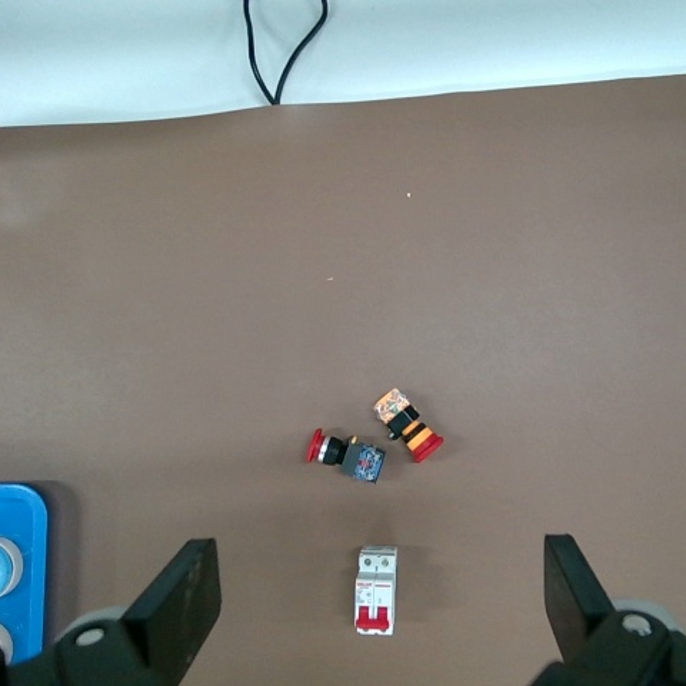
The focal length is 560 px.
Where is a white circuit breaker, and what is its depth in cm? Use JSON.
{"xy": [376, 589], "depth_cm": 52.4}
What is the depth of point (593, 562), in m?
0.582
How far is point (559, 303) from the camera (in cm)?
60.5
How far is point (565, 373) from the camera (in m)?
0.599
